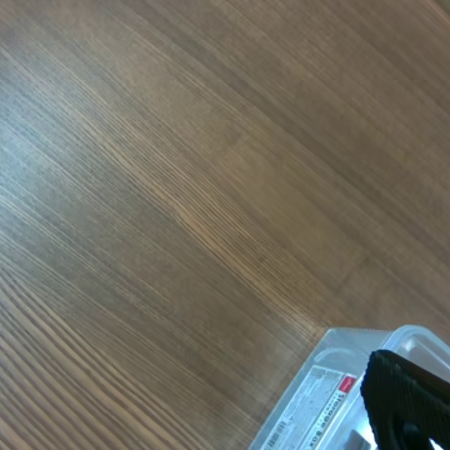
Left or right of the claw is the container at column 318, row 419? right
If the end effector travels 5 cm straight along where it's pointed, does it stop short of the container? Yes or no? yes
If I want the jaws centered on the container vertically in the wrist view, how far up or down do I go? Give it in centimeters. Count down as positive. +16.4
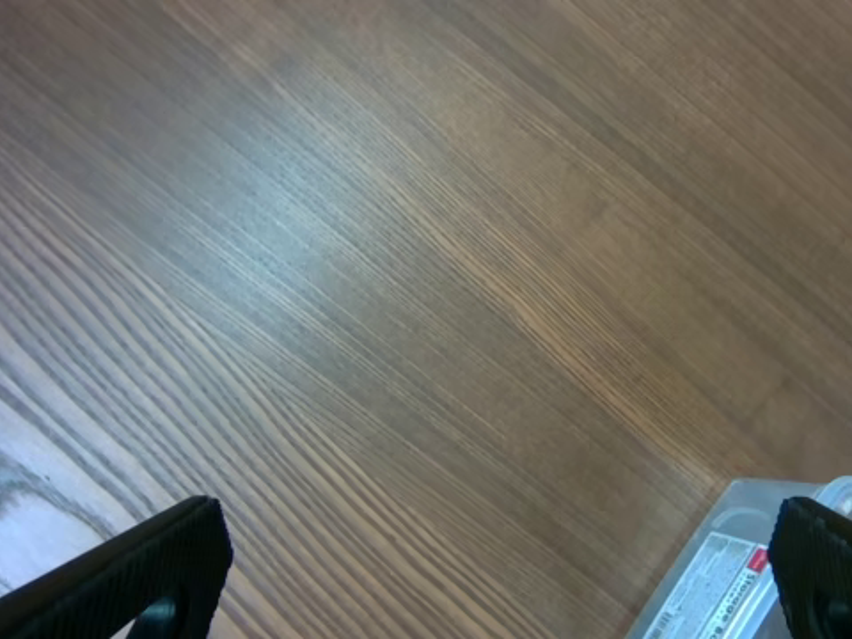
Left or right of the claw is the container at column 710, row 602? right
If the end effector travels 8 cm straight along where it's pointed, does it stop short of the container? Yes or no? yes
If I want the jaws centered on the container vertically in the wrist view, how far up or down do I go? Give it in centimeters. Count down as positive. +17.4
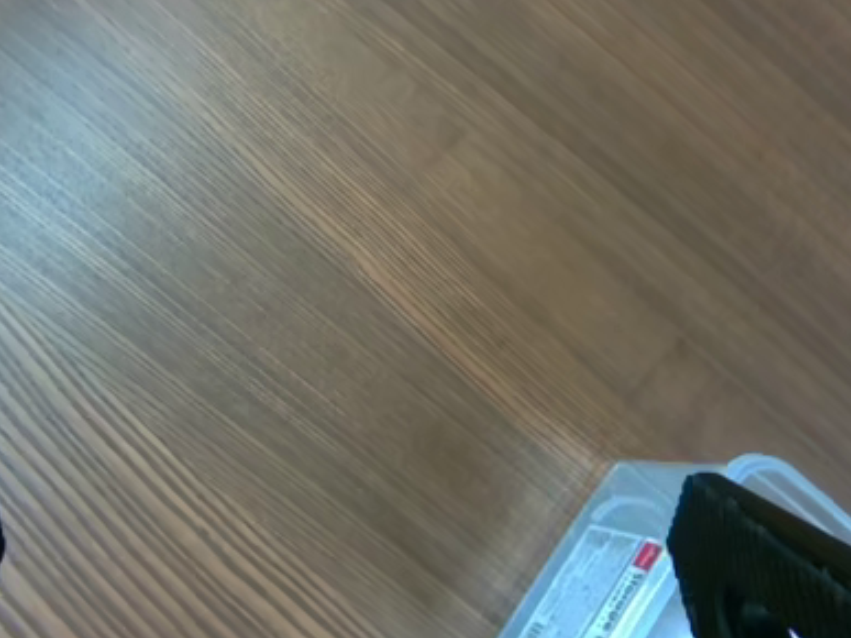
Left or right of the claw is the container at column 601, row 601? right
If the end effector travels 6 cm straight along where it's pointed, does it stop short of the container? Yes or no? yes
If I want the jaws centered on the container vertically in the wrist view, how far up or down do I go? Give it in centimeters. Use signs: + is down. +17.7
